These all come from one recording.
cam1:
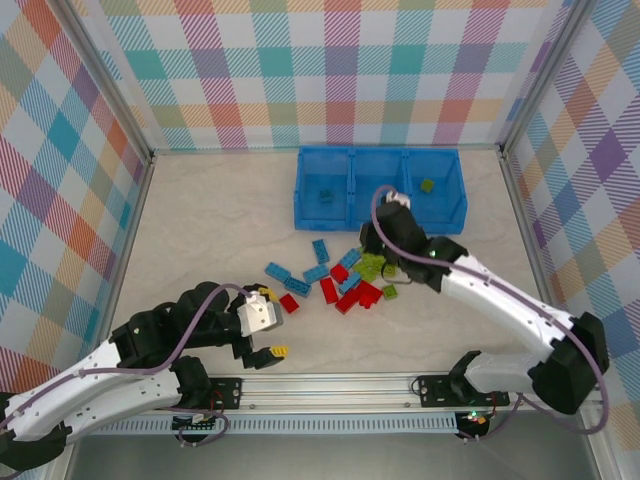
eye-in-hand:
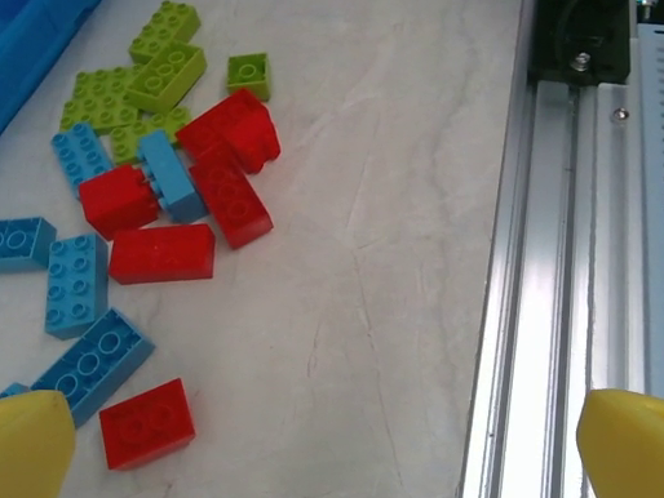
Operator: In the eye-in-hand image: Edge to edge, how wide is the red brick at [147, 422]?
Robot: 1.4 inches
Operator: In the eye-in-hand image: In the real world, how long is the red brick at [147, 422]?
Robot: 1.9 inches
